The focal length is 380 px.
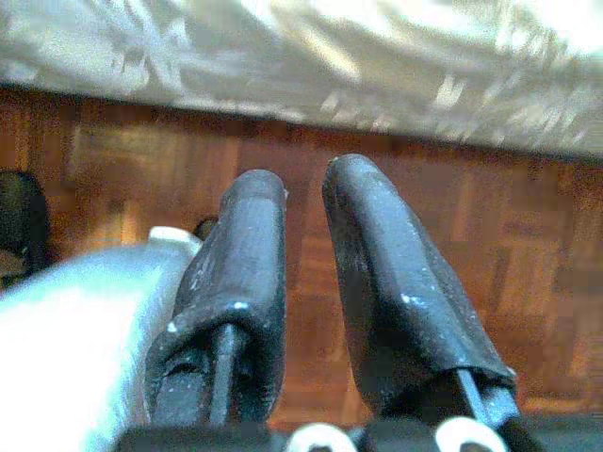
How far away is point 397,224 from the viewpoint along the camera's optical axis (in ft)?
0.212

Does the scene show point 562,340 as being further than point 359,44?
Yes

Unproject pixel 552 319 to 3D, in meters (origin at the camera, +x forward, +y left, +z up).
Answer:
(0.814, -0.559, -0.213)

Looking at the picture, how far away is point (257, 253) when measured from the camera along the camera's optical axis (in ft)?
0.200

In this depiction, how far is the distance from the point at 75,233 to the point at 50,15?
45.3 cm

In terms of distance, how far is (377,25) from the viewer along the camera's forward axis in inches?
10.43

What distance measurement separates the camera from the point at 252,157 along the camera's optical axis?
26.02 inches

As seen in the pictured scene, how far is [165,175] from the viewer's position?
65.8 cm

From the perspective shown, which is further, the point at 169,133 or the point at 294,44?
the point at 169,133

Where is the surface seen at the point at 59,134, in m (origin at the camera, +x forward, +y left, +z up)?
(0.629, 0.401, 0.149)

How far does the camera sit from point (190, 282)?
0.209 ft

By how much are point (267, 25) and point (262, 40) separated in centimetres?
1.7

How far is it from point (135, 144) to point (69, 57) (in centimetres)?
29.5

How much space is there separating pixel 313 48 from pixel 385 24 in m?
0.056

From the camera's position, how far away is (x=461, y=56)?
0.288m

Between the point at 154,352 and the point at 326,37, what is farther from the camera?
the point at 326,37

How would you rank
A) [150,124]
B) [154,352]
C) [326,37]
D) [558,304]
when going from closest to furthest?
[154,352] < [326,37] < [150,124] < [558,304]

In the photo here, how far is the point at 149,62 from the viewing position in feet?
1.128

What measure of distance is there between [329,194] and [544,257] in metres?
0.865

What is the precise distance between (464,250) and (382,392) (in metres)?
0.760

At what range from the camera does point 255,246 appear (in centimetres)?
6.2

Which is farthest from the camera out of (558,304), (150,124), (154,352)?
(558,304)

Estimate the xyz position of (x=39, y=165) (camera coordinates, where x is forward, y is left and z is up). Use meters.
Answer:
(0.636, 0.441, 0.098)
